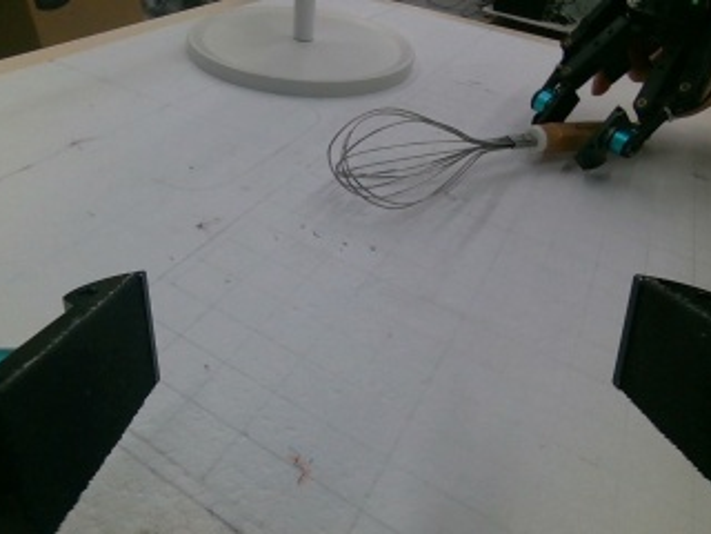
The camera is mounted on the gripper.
Query: Checking: how far is the surface at <181, 167> from the whisk near <412, 156>? (Unit: cm)
Result: My estimate is 15.4 cm.
Query: The surface at <181, 167> vs the surface at <543, 76>: is the first one farther from the camera?
Result: No
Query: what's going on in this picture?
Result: a black robotic gripper with blue joints is at the wooden handle of a wire whisk on a white surface, with a round white base behind it and another pair of dark gripper fingers in the foreground.
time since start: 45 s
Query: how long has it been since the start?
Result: 45 seconds
Query: Between the surface at <669, 508> and the whisk near <412, 156>, what's closest to the camera?
Result: The surface at <669, 508>, I think.
